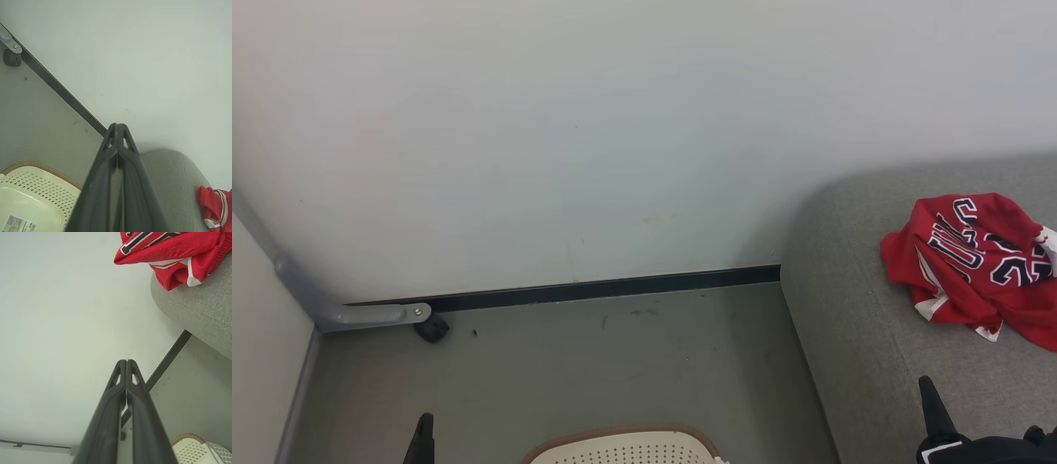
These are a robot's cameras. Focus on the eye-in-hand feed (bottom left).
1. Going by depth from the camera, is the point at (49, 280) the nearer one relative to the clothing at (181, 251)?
no
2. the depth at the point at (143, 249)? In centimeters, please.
17.9 cm
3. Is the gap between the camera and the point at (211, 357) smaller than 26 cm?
no
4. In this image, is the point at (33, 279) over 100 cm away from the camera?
no
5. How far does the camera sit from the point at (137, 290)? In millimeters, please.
496 mm
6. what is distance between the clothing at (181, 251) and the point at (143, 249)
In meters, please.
0.043 m
